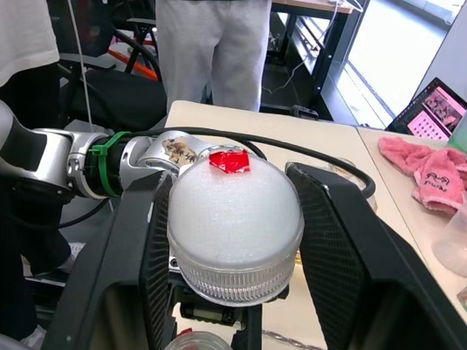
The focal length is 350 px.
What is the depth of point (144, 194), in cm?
8.3
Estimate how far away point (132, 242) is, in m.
0.066
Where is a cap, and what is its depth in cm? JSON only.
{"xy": [234, 224], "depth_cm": 8.2}
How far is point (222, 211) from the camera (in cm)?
8.4
